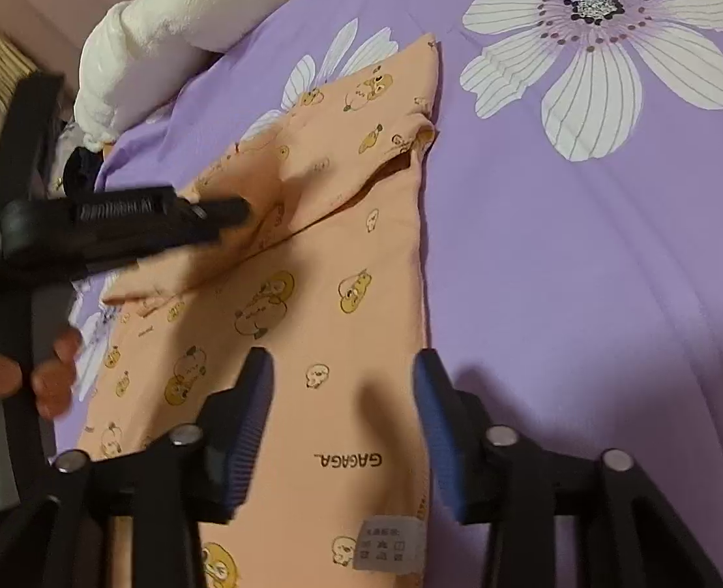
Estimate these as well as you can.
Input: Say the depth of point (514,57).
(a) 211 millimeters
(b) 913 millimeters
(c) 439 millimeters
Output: (a) 211 millimeters
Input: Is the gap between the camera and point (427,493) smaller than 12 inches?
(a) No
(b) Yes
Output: (b) Yes
